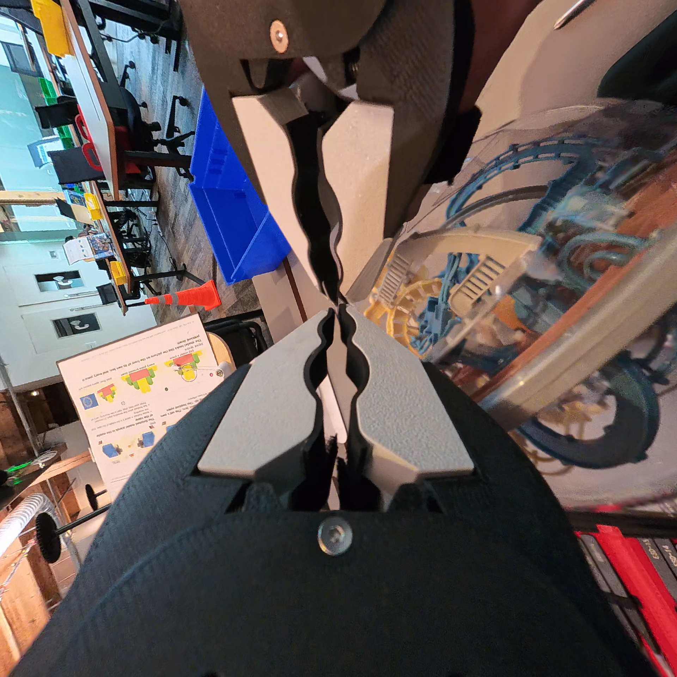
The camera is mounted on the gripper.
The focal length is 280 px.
> Which is the far one, the point at 450,190 or the orange cone at 190,297?
orange cone at 190,297
> The point at 632,303 and the point at 416,555: which is further from the camera?
point at 632,303
> quick q: the point at 104,243 farther from cam than the point at 495,246?
Yes
> The point at 647,351 — depth, in centimetres? Digits only.
9.9
> how far apart the point at 104,243 and the orange cone at 190,297
Answer in centimetres. Digits only.
175.2
> So how far away from us is the point at 398,621 in this picture, in centimetres? Digits only.
4.0
> What distance is there between the point at 647,351 and the point at 398,621, in centimetres? Digits only.
12.1
